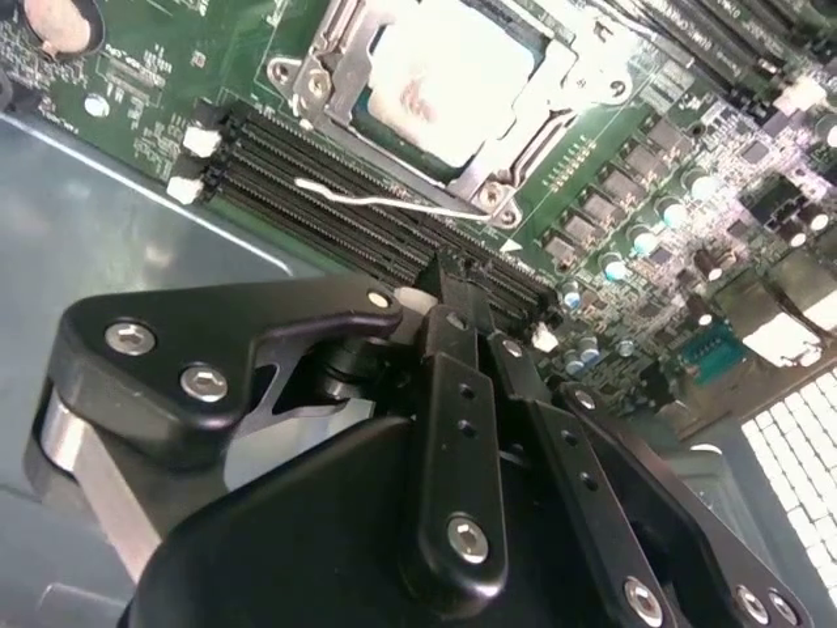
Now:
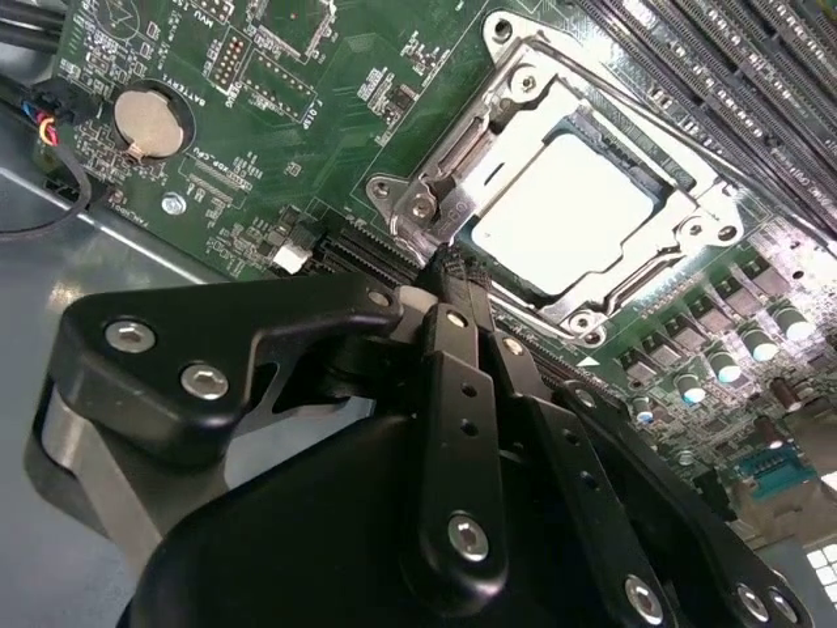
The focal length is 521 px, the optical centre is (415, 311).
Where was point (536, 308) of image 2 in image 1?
[445, 184]
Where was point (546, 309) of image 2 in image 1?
[453, 184]
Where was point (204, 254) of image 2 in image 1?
[134, 158]
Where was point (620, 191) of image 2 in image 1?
[500, 47]
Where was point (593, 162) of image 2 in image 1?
[469, 19]
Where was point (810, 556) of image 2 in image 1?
[744, 427]
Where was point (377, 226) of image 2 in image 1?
[284, 113]
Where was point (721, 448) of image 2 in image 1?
[659, 335]
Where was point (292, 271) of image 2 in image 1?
[204, 156]
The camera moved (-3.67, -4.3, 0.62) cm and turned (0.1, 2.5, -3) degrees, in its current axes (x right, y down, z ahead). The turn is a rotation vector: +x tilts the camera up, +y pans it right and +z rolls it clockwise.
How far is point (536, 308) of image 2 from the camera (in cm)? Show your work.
In image 1: (445, 184)
Lens distortion: small
Without the rotation = (445, 184) rotated by (-0.1, -2.5, 3) degrees = (429, 186)
Shift in y = 186 − 308 = -122 px
Pixels from centre = 186 − 311 = -125 px
Depth = (focal length × move down − pixels from centre × move ahead) / shift = (521 × (-4.3) − (-125) × 0.62) / (-122) = (-2240.3 − (-77.5)) / (-122) = -2162.8 / (-122) = 17.7 cm
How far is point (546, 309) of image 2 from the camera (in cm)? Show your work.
In image 1: (453, 184)
Lens distortion: small
Without the rotation = (453, 184) rotated by (-0.1, -2.5, 3) degrees = (437, 187)
Shift in y = 187 − 309 = -122 px
Pixels from centre = 187 − 311 = -124 px
Depth = (focal length × move down − pixels from centre × move ahead) / shift = (521 × (-4.3) − (-124) × 0.62) / (-122) = (-2240.3 − (-76.88)) / (-122) = -2163.42 / (-122) = 17.7 cm
